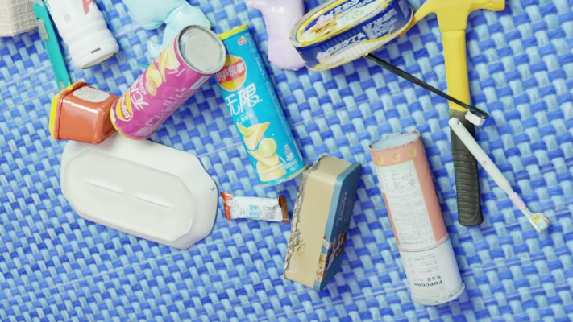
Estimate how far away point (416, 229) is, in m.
0.913
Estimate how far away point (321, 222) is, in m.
0.954
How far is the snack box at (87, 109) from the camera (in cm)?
106.9
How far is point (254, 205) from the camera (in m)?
1.037
